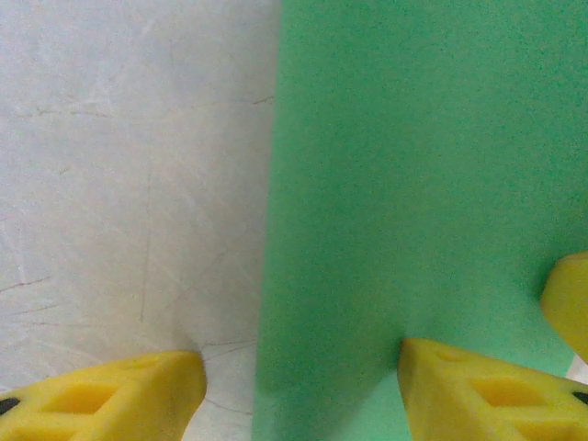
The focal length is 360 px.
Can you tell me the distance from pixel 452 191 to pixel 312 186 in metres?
0.03

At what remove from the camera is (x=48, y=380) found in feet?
0.23

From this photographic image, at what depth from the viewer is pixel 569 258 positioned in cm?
7.8

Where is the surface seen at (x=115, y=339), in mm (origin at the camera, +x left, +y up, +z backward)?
(36, -24, -74)

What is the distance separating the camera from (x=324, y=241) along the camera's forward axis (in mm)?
71

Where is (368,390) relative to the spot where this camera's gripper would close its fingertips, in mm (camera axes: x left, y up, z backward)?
(-19, -7, 4)

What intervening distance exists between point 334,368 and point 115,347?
0.05 m

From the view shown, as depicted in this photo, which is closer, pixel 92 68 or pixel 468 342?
pixel 92 68

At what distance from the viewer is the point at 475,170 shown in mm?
70

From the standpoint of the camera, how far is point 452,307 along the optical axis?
82mm

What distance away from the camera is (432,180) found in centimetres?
7.0

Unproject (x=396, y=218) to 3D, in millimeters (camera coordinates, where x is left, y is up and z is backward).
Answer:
(-21, 1, -71)

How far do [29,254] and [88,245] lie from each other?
0.036 feet

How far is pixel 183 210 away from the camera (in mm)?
65

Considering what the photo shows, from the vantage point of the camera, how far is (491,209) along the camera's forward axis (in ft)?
0.24

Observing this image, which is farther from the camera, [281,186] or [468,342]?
[468,342]

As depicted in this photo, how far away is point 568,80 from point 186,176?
0.237ft

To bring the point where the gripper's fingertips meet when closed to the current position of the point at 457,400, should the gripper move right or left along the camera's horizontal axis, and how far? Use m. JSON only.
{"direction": "right", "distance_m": 0.029}

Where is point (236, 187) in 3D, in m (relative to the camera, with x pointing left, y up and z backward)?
(0.009, 0.006, -0.064)

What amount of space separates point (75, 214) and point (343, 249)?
0.164 feet

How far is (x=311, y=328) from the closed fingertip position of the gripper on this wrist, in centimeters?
1.9

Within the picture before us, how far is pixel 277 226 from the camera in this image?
0.224 feet

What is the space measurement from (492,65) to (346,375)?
0.235 ft
